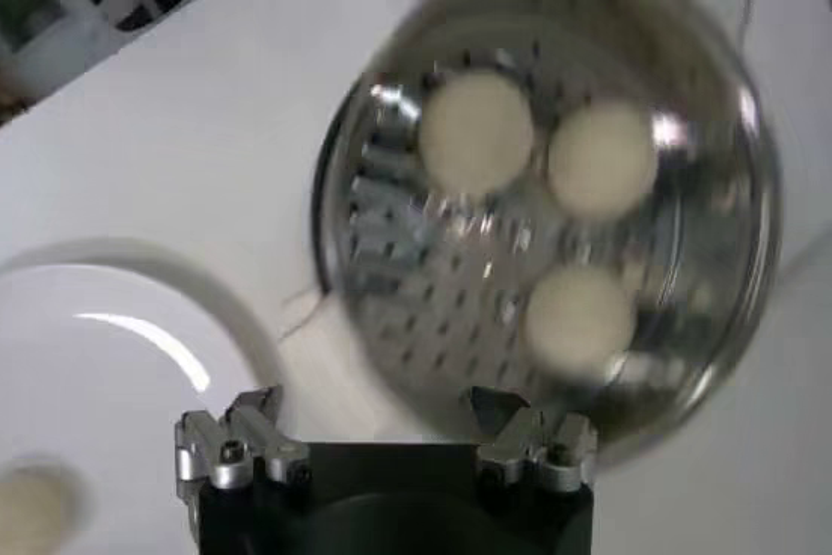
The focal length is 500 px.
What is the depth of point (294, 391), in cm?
47.5
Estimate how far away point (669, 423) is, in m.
0.30
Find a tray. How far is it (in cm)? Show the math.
Location: (443, 290)
Endpoints: (315, 230), (778, 230)
Size in pixels = 778 − 315 = 463 px
Real size ≈ 29.1 cm
Distance from the camera = focal length × real size / size in pixels = 500 × 29.1 / 463 = 31.4 cm
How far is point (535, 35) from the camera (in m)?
0.34
